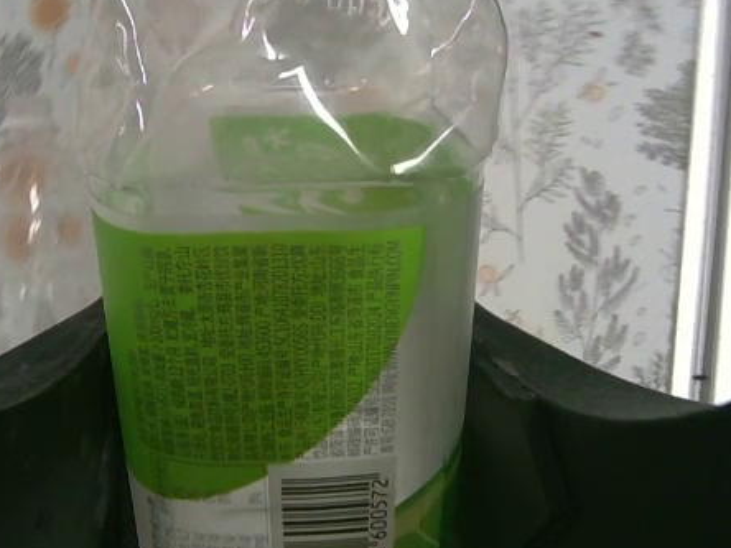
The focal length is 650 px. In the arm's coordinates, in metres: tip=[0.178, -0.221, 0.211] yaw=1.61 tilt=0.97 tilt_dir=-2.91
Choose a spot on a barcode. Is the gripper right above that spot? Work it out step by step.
Barcode: pixel (325, 512)
Going straight down, the gripper lands at: (398, 253)
Error right in the image ~ 0.021 m (measured parallel to the ground, though from here the point appears left of the landing spot)
Error up in the image ~ -0.029 m
Image right, in the arm's axes = (cos(yaw), sin(yaw)) = (cos(1.61), sin(1.61)) = (-0.039, 0.999)
Image up, in the arm's axes = (-sin(yaw), cos(yaw)) = (-0.999, -0.039)
Move = error right * image right + error up * image up = 0.021 * (-0.039, 0.999) + (-0.029) * (-0.999, -0.039) = (0.028, 0.022) m
New position = tip + move = (0.178, -0.221) + (0.028, 0.022) = (0.206, -0.199) m
Distance to move = sqrt(0.028**2 + 0.022**2) = 0.036 m
Lined up (within 0.02 m)? 0.036 >= 0.02, so no
